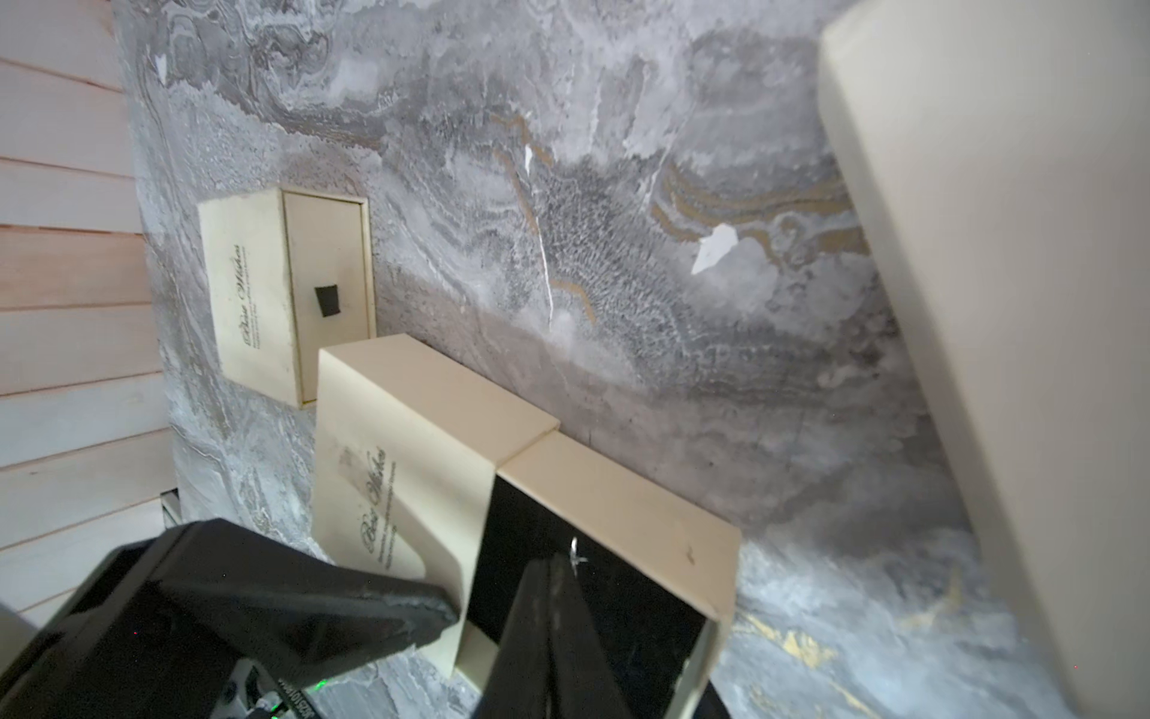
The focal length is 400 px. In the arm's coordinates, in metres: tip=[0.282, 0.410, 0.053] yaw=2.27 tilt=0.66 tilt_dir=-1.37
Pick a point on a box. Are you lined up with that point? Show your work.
Box: at (285, 241)
Where the gripper would land if it went straight down: (621, 512)
Gap right in the image: about -0.120 m
Gap up in the image: about 0.079 m
Image right, in the arm's axes = (cos(yaw), sin(yaw)) = (cos(2.27), sin(2.27)) = (-0.644, 0.765)
Image up, in the arm's axes = (-sin(yaw), cos(yaw)) = (-0.765, -0.644)
Move = gap right * image right + gap up * image up = -0.120 * (-0.644, 0.765) + 0.079 * (-0.765, -0.644) = (0.017, -0.143) m
New position = tip + move = (0.282, 0.410) + (0.017, -0.143) = (0.299, 0.267) m
Length of the move = sqrt(0.017^2 + (-0.143)^2) = 0.144 m
Lined up (within 0.02 m)? 0.144 >= 0.02, so no
